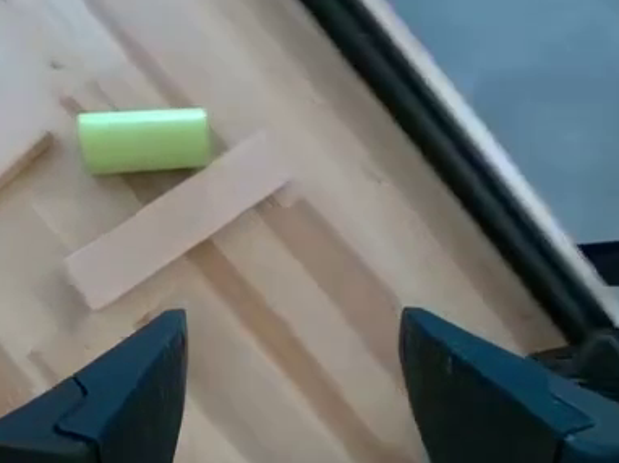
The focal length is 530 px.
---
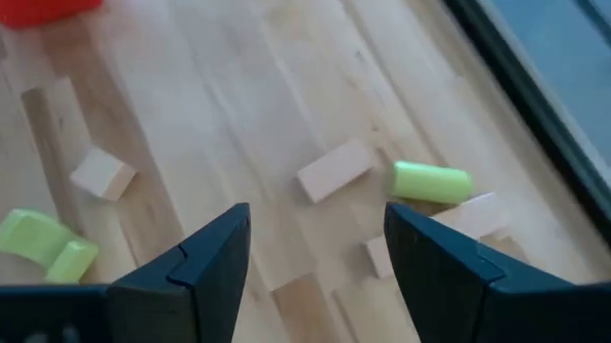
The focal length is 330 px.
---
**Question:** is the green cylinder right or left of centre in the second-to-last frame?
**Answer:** left

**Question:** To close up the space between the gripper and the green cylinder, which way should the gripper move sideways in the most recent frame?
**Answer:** right

